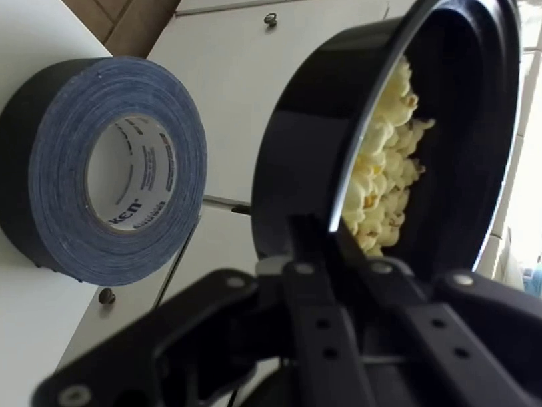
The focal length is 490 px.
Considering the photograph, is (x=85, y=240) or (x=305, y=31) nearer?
(x=85, y=240)

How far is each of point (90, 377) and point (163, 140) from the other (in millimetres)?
255

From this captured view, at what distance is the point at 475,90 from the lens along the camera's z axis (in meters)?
0.26

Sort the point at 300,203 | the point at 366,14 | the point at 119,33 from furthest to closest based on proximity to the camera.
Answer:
the point at 119,33
the point at 366,14
the point at 300,203

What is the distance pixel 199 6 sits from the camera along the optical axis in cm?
120.5

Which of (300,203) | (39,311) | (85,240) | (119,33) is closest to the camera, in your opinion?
(300,203)

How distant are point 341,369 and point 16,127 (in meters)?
0.25

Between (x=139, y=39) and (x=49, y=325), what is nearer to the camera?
(x=49, y=325)

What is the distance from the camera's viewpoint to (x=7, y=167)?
0.26m

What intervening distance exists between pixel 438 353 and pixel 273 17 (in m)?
1.04

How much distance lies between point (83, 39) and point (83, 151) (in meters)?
0.10

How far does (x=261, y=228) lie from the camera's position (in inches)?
7.28

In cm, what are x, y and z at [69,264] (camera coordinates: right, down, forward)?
(-11.8, 3.6, 27.6)

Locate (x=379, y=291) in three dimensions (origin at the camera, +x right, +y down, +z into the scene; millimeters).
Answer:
(26, 21, 123)

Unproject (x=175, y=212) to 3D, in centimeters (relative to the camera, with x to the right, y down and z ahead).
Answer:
(-6.7, 0.6, 33.7)

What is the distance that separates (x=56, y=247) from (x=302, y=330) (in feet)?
0.70

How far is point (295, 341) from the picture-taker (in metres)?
0.09

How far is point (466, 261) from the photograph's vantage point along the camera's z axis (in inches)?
11.02

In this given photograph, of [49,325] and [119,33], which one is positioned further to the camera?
[119,33]

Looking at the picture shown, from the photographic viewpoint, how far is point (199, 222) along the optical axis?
0.81 m

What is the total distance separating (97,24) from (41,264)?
37.23 inches

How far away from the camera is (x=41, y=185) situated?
255 millimetres

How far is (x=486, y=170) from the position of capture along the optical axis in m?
0.28
